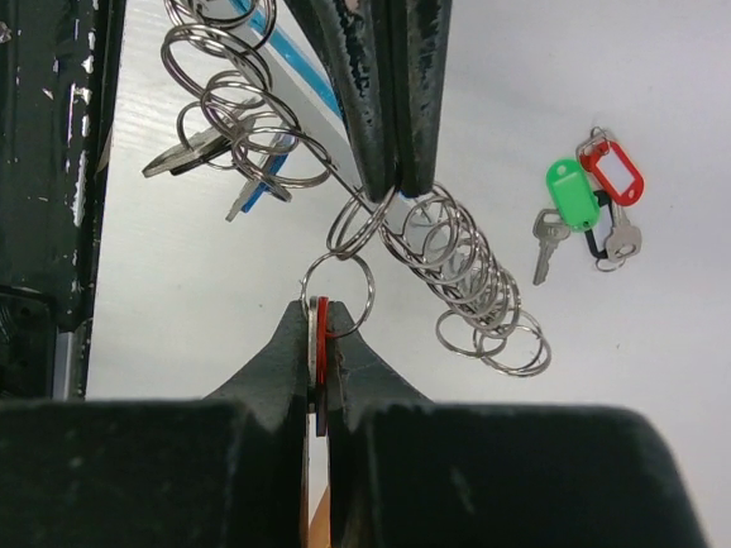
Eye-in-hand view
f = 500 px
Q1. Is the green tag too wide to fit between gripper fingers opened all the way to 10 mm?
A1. yes

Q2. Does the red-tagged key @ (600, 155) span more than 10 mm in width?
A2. yes

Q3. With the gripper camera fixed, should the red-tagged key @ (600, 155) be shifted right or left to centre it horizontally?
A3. left

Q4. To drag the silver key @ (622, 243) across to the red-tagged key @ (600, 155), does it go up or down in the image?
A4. up

